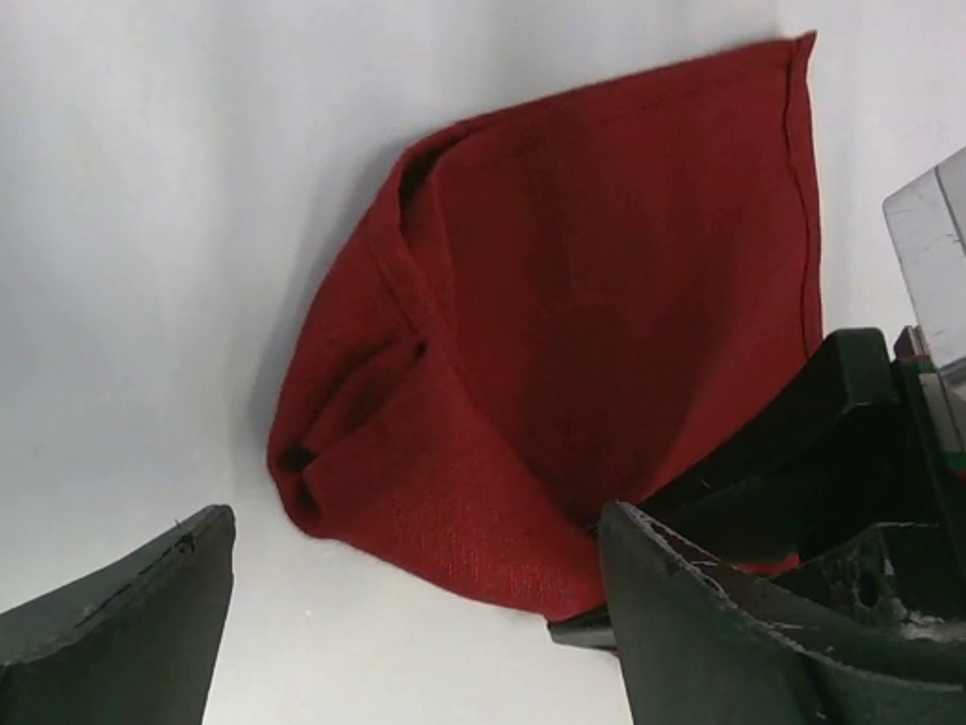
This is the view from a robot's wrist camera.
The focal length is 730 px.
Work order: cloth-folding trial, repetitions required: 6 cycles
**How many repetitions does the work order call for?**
6 cycles

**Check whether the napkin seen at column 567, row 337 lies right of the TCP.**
Yes.

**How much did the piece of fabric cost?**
The photo can't tell us what the fabric cost.

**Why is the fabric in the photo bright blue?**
It isn't blue; it's dark red.

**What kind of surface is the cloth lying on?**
It is lying on a plain, smooth white surface.

